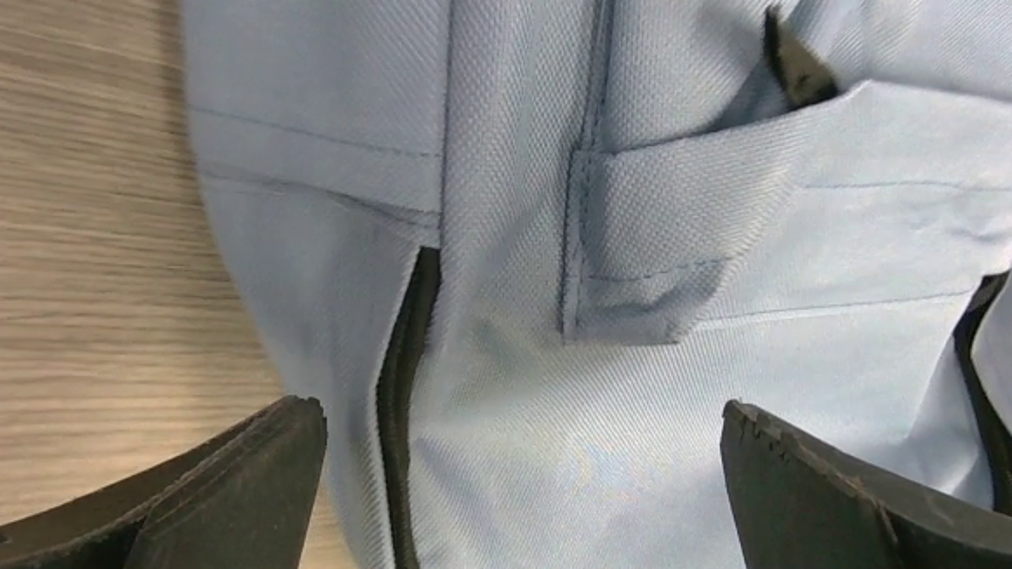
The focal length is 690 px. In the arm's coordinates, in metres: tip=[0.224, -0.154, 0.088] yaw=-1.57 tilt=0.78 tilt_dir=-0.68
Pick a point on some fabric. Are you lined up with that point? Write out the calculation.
Fabric: at (668, 247)
Spot straight below the gripper: (498, 399)
Error right in the picture: about 0.022 m
Error up in the picture: about 0.038 m
Picture right, in the arm's axes = (cos(yaw), sin(yaw)) = (cos(-1.57), sin(-1.57)) = (0.001, -1.000)
Picture up, in the arm's axes = (-sin(yaw), cos(yaw)) = (1.000, 0.001)
Move = error right * picture right + error up * picture up = 0.022 * (0.001, -1.000) + 0.038 * (1.000, 0.001) = (0.038, -0.022) m
Goal = tip + move = (0.224, -0.154) + (0.038, -0.022) = (0.262, -0.176) m
Distance to move = sqrt(0.038^2 + (-0.022)^2) = 0.044 m
Lined up (within 0.02 m)? 0.044 >= 0.02, so no
